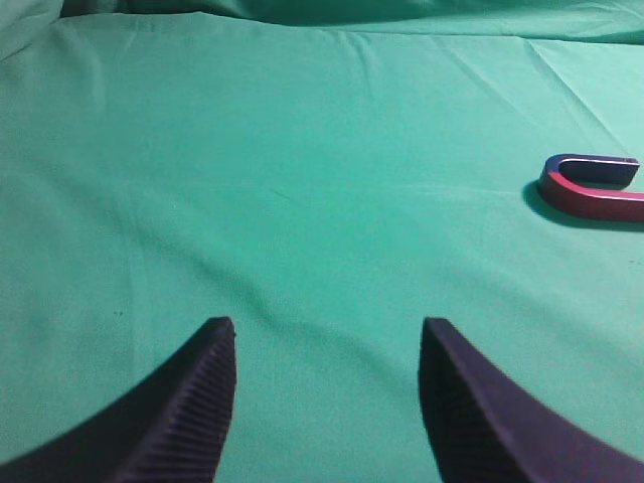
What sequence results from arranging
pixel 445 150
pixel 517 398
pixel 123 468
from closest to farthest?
pixel 123 468, pixel 517 398, pixel 445 150

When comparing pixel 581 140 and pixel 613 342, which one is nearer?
pixel 613 342

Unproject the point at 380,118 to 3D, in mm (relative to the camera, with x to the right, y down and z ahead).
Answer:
(50, -91, 419)

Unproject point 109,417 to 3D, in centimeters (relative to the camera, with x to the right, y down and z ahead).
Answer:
(-3.3, 2.9, 7.7)

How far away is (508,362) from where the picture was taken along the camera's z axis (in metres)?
0.236

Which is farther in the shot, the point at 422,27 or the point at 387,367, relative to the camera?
the point at 422,27

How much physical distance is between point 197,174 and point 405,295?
0.169m

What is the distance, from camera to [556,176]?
1.093ft

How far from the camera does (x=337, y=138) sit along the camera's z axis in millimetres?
392

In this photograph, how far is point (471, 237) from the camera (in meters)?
0.305

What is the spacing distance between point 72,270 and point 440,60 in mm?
408

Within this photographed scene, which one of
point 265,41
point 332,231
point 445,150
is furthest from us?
point 265,41

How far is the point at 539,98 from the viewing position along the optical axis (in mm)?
463

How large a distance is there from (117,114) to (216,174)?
0.119 metres

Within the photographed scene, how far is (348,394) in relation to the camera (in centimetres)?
22.0

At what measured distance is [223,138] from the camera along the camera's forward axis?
0.383 meters

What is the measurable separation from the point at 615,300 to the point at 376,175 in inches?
6.48

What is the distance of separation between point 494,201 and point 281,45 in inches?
12.14

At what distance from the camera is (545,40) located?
1.892 feet

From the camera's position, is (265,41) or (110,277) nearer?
(110,277)

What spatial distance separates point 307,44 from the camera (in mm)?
535

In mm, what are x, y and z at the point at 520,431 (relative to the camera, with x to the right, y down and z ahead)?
(29, 30, 73)
